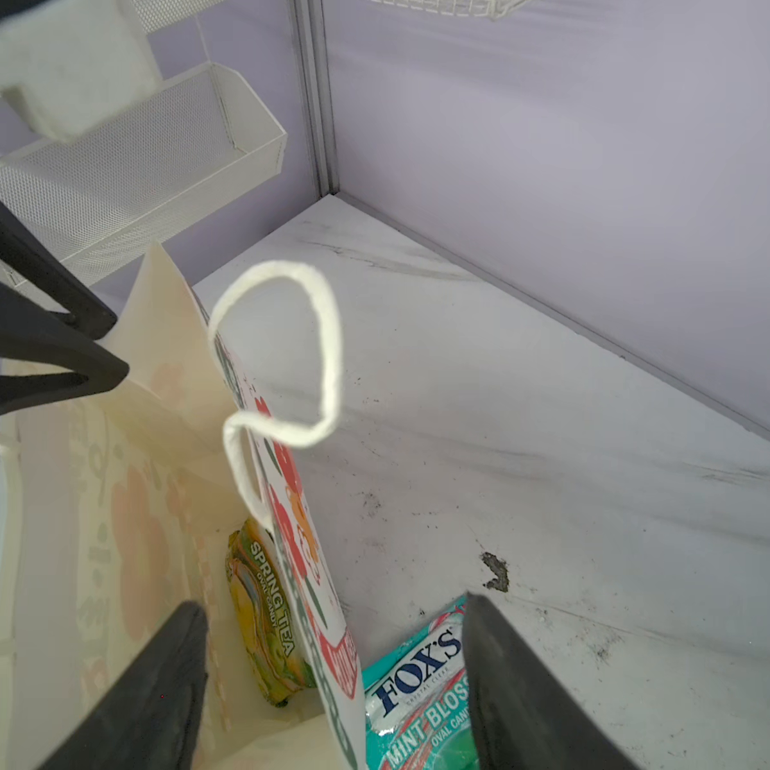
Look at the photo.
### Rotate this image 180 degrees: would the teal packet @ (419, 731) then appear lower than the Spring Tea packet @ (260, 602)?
no

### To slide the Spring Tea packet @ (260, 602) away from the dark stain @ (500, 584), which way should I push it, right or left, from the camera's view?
left

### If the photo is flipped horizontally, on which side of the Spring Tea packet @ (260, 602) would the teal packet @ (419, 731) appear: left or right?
left

